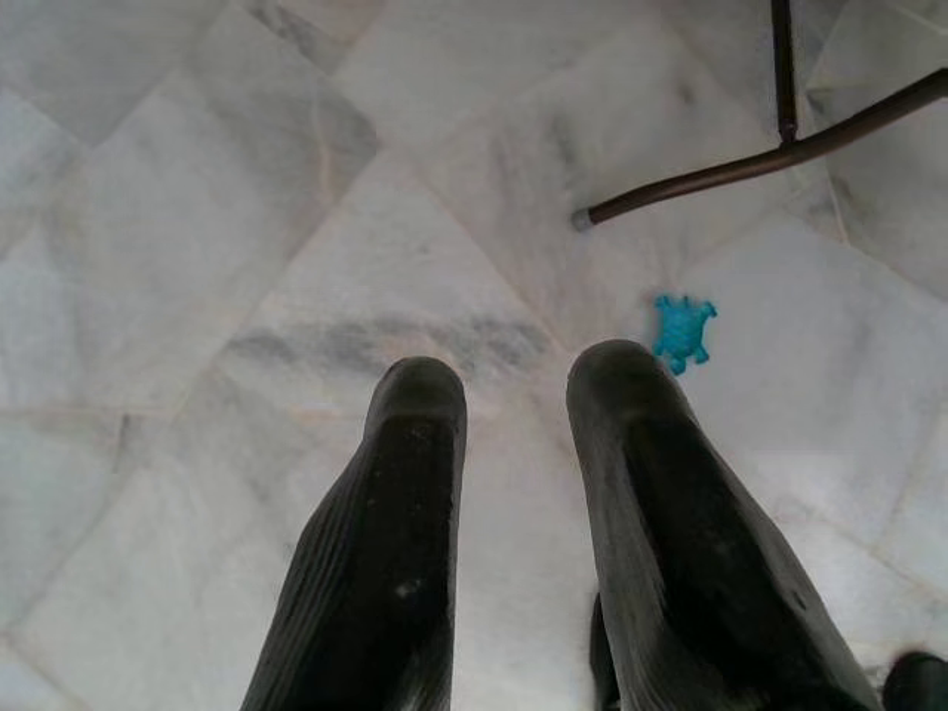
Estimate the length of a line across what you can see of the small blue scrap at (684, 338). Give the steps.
True span ≈ 8.5 cm
Edge pixels: (683, 371), (686, 297)
Apparent span = √((686 - 683)² + (371 - 297)²) = 74 px
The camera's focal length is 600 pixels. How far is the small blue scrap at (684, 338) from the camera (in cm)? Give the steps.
Distance = focal length × true span / apparent span = 600 × 8.5 / 74 = 68.9 cm
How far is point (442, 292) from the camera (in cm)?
72.1
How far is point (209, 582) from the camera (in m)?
0.678
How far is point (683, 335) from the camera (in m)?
0.672
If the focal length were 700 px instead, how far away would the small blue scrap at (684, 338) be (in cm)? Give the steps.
Distance = focal length × true span / apparent span = 700 × 8.5 / 74 = 80.4 cm
